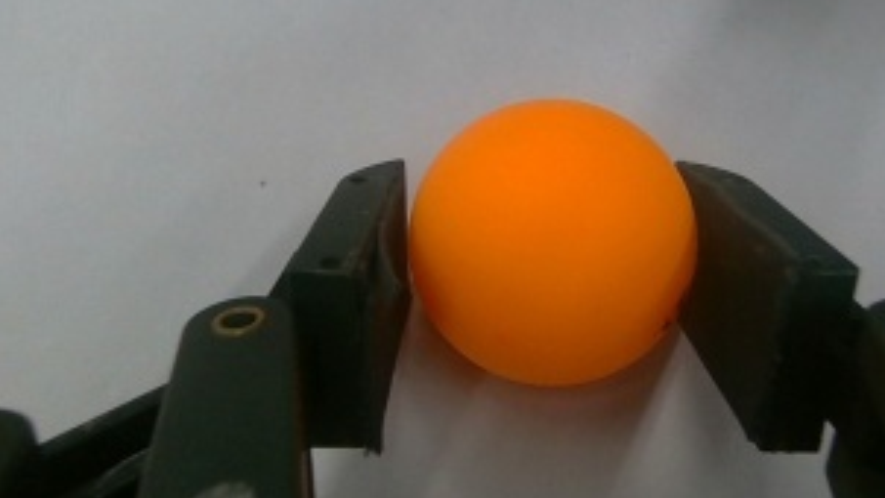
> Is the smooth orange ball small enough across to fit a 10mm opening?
no
